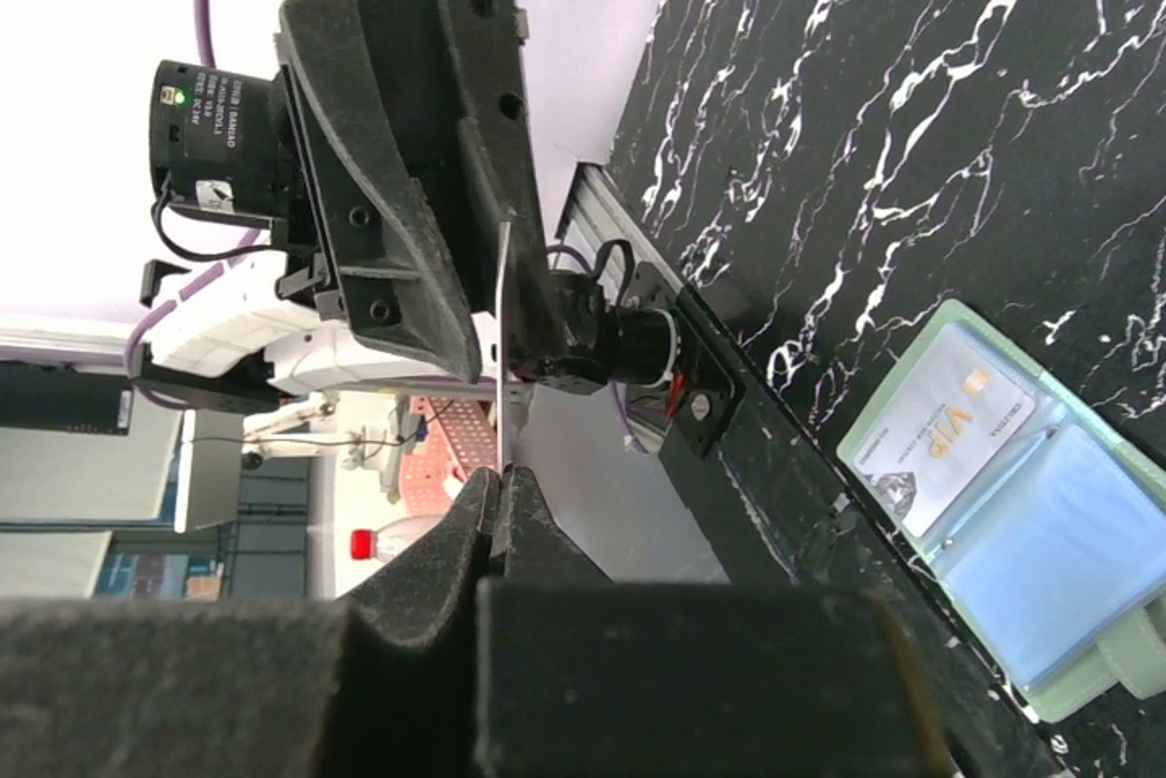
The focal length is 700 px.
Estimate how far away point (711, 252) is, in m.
0.54
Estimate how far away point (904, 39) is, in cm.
37.8
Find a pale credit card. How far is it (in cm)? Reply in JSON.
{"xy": [957, 409], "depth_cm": 31.9}
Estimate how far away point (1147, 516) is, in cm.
24.4
